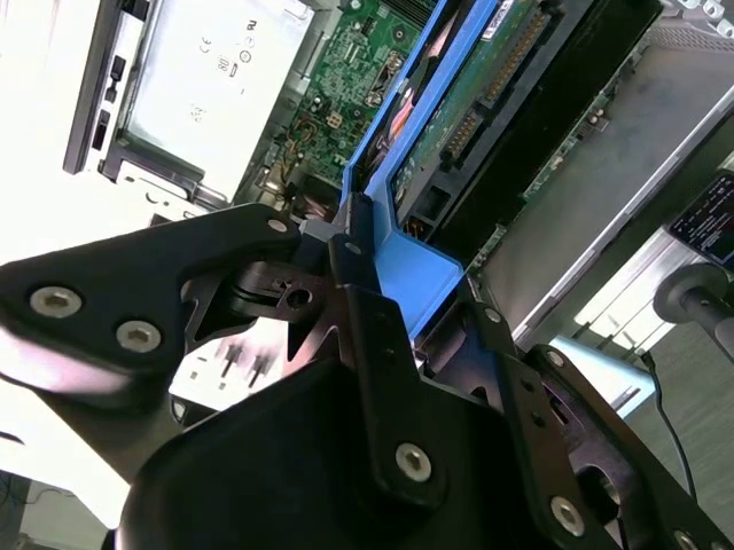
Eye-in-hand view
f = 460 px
Query: how far away is the blue bracket seen at 419,269 from the camera in this shot
A. 130 mm B. 475 mm C. 248 mm
Result: A. 130 mm
Query: distance from camera to pixel 701,79?
A. 305 mm B. 563 mm C. 165 mm
Result: A. 305 mm
Query: Say whether pixel 234,17 sits closer to the lens than pixel 134,335 does.
A. Yes B. No
Result: B. No
